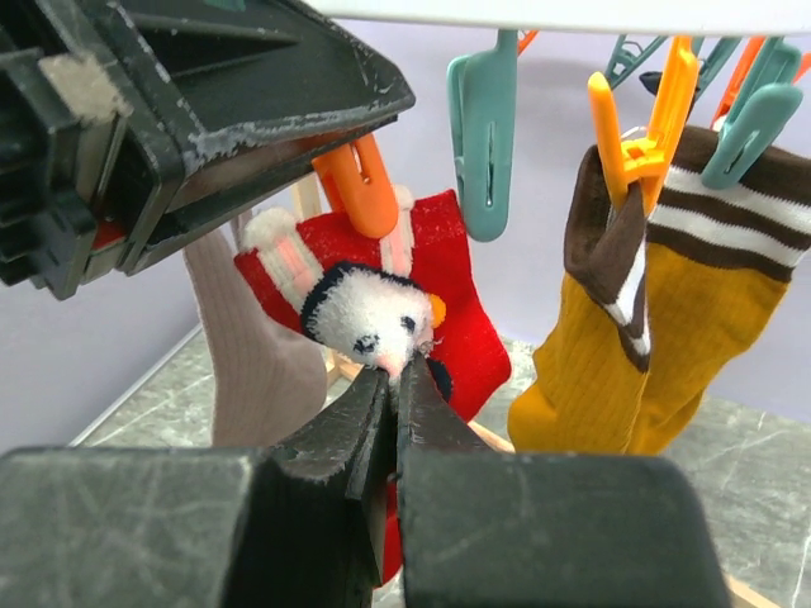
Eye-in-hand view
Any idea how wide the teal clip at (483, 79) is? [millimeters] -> 19 mm
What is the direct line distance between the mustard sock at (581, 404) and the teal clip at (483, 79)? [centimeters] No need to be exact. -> 17 cm
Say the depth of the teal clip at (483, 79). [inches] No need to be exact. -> 6 in
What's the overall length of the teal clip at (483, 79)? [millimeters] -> 56 mm
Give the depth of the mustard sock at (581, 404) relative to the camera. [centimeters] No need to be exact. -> 25 cm
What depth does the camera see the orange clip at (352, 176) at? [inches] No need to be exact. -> 5 in
